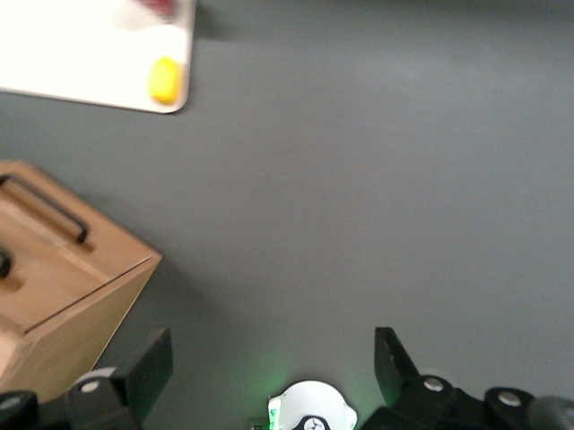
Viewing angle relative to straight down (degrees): 12
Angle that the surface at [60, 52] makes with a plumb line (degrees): 90
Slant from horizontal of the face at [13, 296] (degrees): 90
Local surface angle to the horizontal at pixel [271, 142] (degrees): 0
